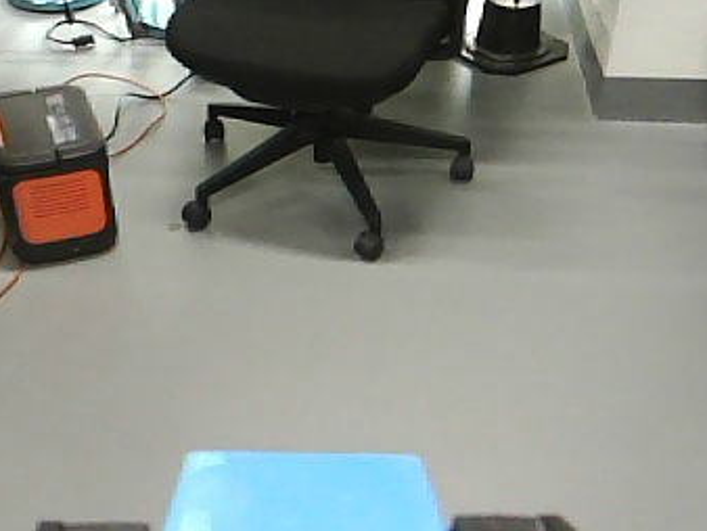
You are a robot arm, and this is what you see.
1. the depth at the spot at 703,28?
~235.4 centimetres
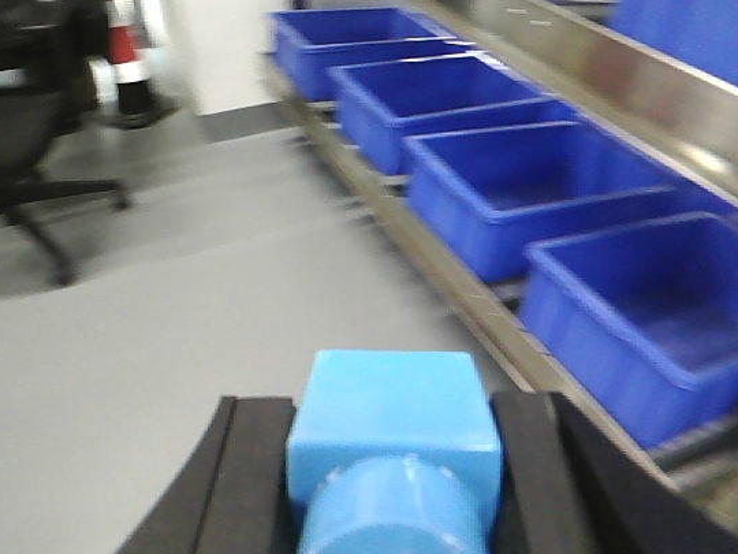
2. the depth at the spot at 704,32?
~69.9 centimetres
